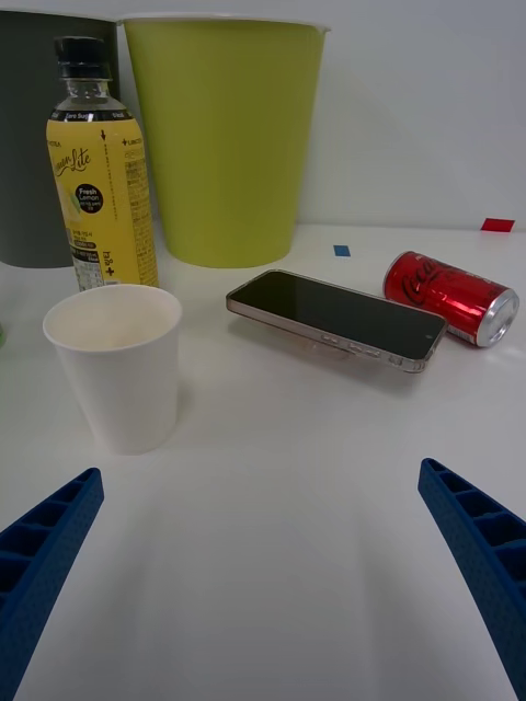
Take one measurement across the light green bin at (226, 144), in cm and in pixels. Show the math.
Physical size ≈ 22.6 cm
Edge pixels: (224, 19), (224, 267)
Size in pixels = 267 - 19 = 248 px
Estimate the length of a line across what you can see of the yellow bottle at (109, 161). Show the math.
Physical size ≈ 6.2 cm
Edge pixels: (53, 169), (145, 157)
Size in pixels = √((145 - 53)² + (169 - 157)²) = 93 px
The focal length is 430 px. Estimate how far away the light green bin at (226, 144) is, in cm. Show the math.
Distance = focal length × physical size / size in pixels = 430 × 22.6 / 248 = 39.2 cm
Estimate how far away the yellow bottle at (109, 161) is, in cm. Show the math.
Distance = focal length × physical size / size in pixels = 430 × 6.2 / 93 = 28.7 cm
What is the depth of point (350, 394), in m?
0.31
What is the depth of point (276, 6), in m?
0.48
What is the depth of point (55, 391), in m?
0.30
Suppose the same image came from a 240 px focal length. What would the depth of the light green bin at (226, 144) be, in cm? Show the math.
Distance = focal length × physical size / size in pixels = 240 × 22.6 / 248 = 21.9 cm
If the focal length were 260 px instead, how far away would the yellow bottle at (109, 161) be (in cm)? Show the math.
Distance = focal length × physical size / size in pixels = 260 × 6.2 / 93 = 17.3 cm
